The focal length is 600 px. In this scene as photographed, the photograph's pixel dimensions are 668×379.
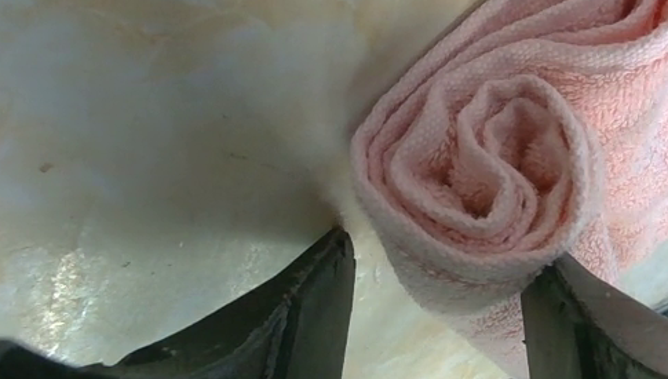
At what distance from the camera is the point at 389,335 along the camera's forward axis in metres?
0.21

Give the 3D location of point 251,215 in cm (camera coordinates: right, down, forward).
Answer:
(-1.7, 0.5, 12.9)

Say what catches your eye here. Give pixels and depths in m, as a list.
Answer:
- roll [479, 178]: 0.120 m

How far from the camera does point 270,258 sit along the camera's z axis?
0.469ft

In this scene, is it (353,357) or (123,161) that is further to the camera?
(353,357)

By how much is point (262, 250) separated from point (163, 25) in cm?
6.2

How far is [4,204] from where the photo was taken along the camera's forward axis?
0.321 ft

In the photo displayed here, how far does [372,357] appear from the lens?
0.21 m

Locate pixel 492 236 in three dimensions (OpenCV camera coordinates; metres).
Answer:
(0.032, 0.010, 0.118)

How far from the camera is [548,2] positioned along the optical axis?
125mm

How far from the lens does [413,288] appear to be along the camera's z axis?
138 millimetres

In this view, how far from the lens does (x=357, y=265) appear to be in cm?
16.6

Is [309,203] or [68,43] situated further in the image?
[309,203]

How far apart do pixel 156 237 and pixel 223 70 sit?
0.120 feet

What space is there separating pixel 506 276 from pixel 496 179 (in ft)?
0.07

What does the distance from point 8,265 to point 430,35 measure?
0.280ft

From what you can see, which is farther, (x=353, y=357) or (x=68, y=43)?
(x=353, y=357)

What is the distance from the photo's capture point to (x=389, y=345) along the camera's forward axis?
215mm
